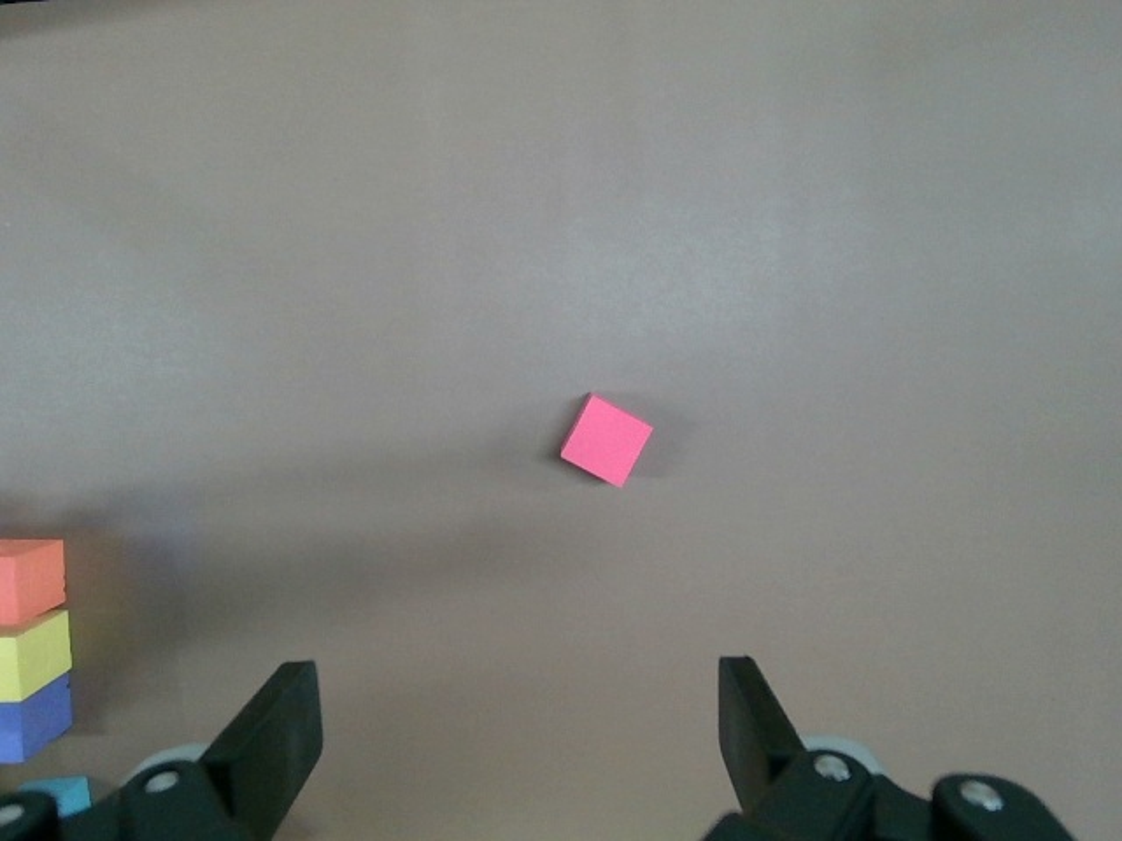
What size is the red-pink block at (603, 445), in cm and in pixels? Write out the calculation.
Physical span ≈ 5.9 cm
Edges: (590, 471), (622, 410)
Span in the image = √((622 - 590)² + (471 - 410)²) = 69 px
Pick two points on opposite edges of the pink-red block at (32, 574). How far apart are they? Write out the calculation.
Physical span ≈ 7.0 cm
Edges: (32, 540), (32, 617)
Span in the image = 617 - 540 = 77 px
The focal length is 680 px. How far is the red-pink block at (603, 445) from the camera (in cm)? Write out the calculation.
Distance from the camera = focal length × physical span / span in the image = 680 × 5.9 / 69 = 58.1 cm
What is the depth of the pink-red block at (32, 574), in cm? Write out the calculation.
Distance from the camera = focal length × physical span / span in the image = 680 × 7.0 / 77 = 61.8 cm
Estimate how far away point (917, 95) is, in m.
0.610
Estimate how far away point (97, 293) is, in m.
0.625
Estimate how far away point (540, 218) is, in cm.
62.0
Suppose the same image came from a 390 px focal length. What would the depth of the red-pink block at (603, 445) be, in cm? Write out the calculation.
Distance from the camera = focal length × physical span / span in the image = 390 × 5.9 / 69 = 33.3 cm
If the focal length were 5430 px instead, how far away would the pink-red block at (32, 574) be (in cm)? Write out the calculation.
Distance from the camera = focal length × physical span / span in the image = 5430 × 7.0 / 77 = 493.6 cm
